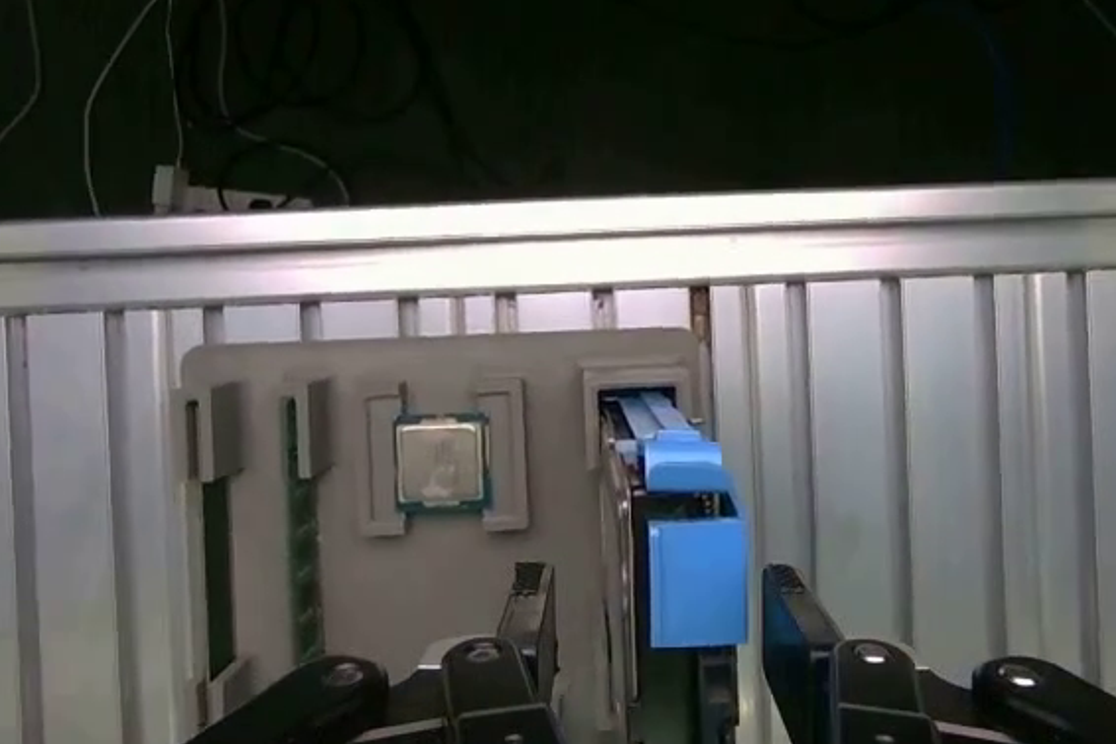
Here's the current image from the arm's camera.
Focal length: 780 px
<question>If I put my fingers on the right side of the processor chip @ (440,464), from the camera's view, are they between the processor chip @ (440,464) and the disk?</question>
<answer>yes</answer>
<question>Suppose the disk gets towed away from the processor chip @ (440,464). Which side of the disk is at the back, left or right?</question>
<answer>left</answer>
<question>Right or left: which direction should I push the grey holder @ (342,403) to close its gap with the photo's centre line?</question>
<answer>right</answer>
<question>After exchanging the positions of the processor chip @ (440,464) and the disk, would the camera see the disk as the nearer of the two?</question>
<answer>no</answer>
